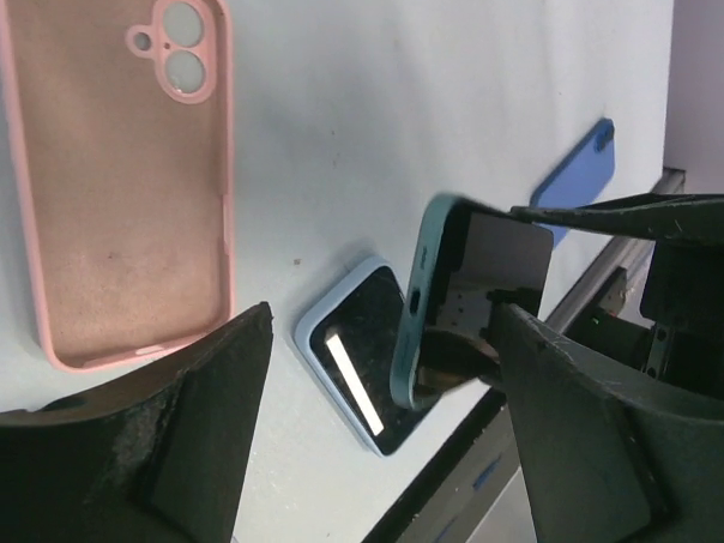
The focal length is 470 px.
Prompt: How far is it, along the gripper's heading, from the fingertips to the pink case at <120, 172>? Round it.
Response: Roughly 6 centimetres

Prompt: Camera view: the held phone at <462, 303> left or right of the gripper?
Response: Right

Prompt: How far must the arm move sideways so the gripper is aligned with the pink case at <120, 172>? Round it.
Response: 10 centimetres to the left

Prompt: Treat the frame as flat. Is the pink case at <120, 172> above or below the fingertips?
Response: Above

